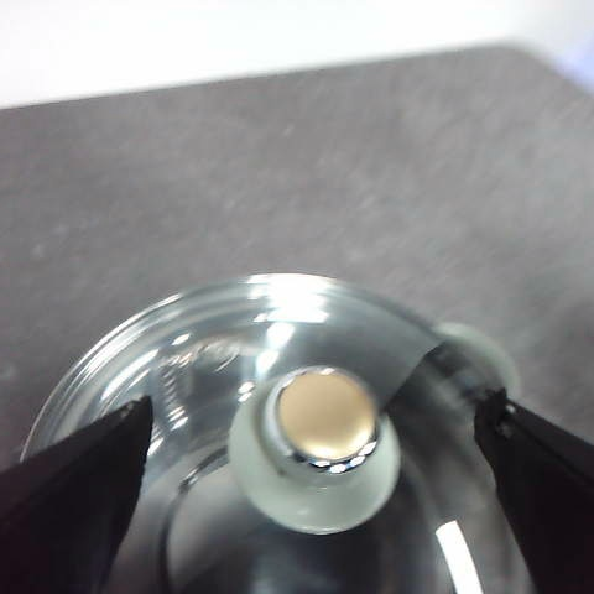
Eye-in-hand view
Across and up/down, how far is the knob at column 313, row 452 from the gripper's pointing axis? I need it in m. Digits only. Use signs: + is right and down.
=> -0.001, 0.055
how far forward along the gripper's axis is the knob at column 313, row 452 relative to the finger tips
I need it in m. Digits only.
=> 0.060
